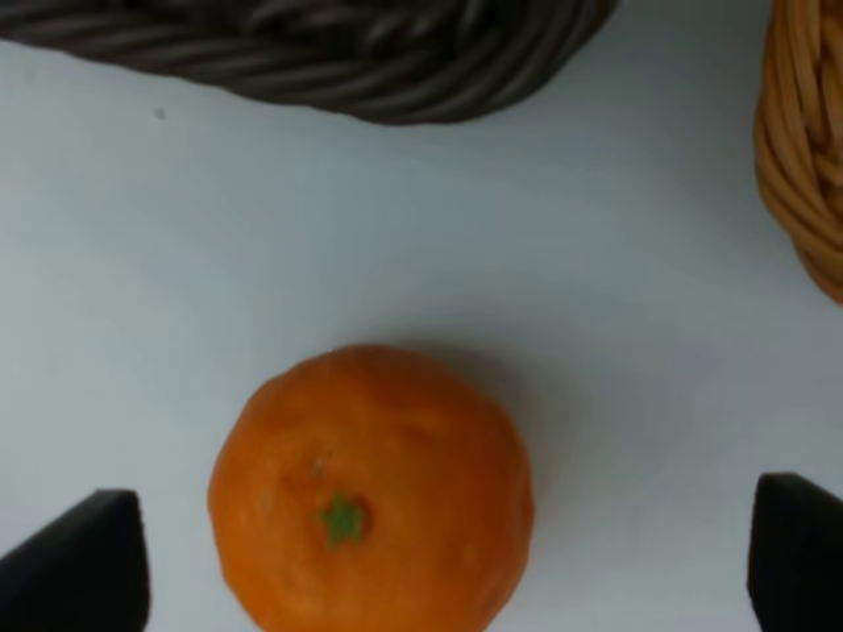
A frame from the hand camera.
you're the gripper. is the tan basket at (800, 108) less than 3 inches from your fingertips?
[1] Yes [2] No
2
